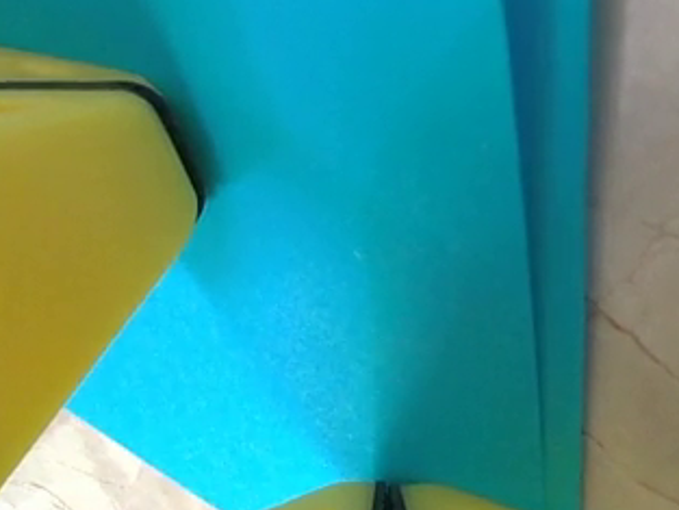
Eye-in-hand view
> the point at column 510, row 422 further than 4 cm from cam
Yes
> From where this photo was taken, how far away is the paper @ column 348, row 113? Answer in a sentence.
From the look of it, the paper @ column 348, row 113 is 6.8 cm from the camera.
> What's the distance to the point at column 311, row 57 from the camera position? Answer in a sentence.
The z-distance from the camera to the point at column 311, row 57 is 6.8 cm.
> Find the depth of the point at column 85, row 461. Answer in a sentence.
From where the picture was taken, the point at column 85, row 461 is about 16.0 cm away.
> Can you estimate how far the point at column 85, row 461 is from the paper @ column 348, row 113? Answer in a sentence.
Measured point to point, the paper @ column 348, row 113 and the point at column 85, row 461 are 11.4 cm apart.
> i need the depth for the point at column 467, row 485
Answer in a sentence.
Along the camera's viewing axis, the point at column 467, row 485 is 8.5 cm out.
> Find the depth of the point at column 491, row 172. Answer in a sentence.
The depth of the point at column 491, row 172 is 6.2 cm.
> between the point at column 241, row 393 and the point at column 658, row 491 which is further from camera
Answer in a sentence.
Comparing the point at column 658, row 491 and the point at column 241, row 393, the more distant object is the point at column 241, row 393.
